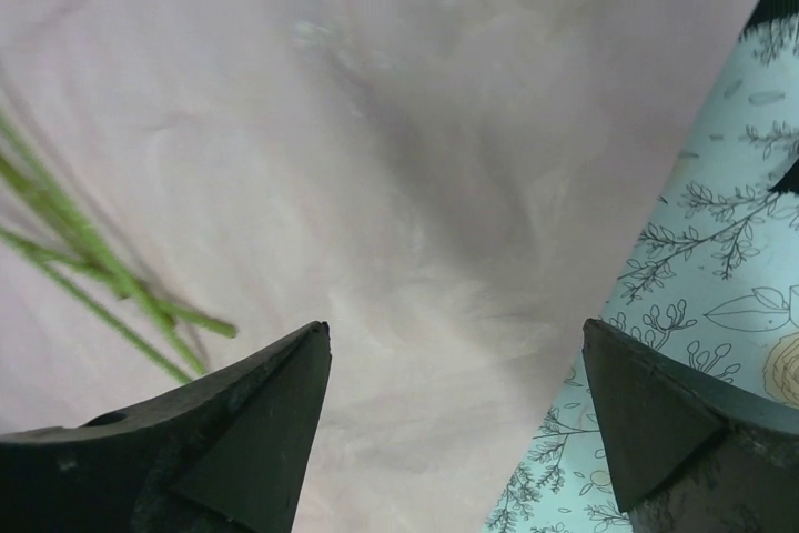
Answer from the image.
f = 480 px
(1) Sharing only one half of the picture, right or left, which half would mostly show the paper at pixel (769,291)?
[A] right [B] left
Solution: [A] right
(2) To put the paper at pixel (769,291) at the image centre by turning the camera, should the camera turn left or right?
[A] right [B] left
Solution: [A] right
